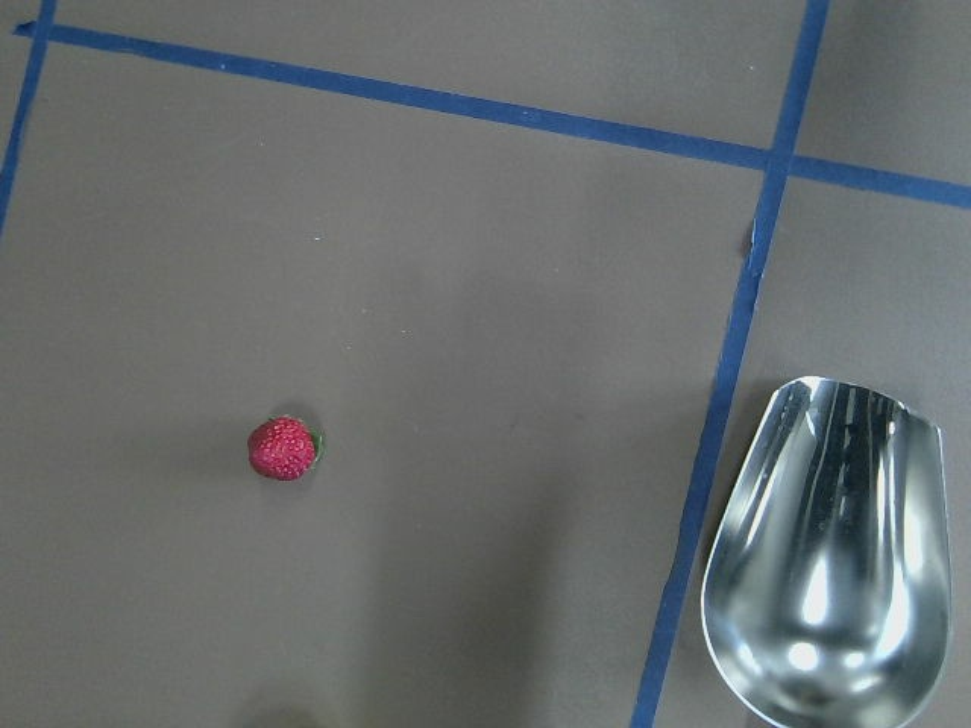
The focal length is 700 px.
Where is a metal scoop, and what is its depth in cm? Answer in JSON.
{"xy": [827, 587], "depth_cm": 30.5}
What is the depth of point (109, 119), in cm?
38.3
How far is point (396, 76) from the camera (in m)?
0.36
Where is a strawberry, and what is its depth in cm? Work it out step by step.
Location: (284, 448)
Edge pixels: (256, 429), (309, 467)
Apparent size = √((309 - 256)² + (467 - 429)²) = 65 px
True size ≈ 3.2 cm
Distance = focal length × true size / apparent size = 700 × 3.2 / 65 = 34.5 cm
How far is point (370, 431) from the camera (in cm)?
35.7
